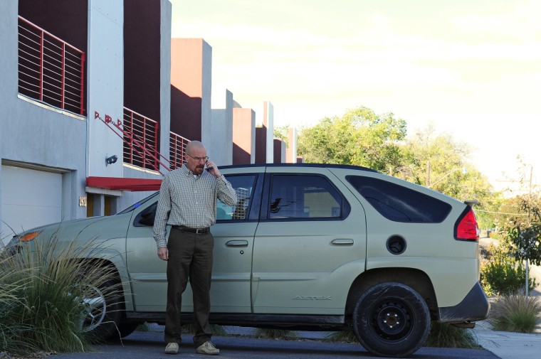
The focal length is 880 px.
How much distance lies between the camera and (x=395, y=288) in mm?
8508

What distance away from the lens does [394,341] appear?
850 cm

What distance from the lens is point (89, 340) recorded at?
880 cm

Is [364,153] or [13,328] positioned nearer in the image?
[13,328]

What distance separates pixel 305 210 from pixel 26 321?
9.48ft

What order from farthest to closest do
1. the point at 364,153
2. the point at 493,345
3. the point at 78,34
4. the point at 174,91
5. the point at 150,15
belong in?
the point at 364,153 → the point at 174,91 → the point at 150,15 → the point at 78,34 → the point at 493,345

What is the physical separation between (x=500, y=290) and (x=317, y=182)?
72.2ft

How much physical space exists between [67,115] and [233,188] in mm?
8046

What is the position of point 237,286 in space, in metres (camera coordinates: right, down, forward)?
(-0.33, 1.07, 8.71)

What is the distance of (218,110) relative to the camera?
3666 centimetres

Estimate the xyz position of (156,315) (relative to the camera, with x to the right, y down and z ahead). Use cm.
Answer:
(-116, 138, 891)

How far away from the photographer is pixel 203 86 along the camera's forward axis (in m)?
29.4

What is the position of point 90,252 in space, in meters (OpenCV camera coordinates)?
(-1.83, 0.75, 8.91)

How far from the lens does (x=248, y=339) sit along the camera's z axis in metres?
11.4

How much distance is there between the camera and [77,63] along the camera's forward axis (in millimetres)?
17328

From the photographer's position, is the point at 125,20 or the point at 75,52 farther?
the point at 125,20

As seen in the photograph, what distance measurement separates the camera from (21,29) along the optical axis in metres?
18.2

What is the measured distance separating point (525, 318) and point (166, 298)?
11.9m

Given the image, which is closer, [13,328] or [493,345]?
[13,328]

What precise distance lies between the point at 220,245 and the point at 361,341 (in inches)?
66.2

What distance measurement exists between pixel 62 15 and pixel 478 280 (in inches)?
461

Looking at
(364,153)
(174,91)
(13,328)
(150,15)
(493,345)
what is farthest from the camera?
(364,153)

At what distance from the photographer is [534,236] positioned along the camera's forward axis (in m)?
27.6
